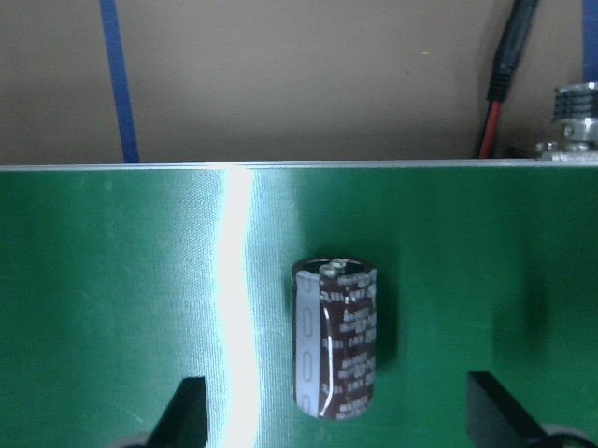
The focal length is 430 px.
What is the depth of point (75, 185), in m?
0.188
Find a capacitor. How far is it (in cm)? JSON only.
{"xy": [333, 288], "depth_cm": 14.6}
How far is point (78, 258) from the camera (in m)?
0.194
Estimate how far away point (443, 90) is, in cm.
21.0
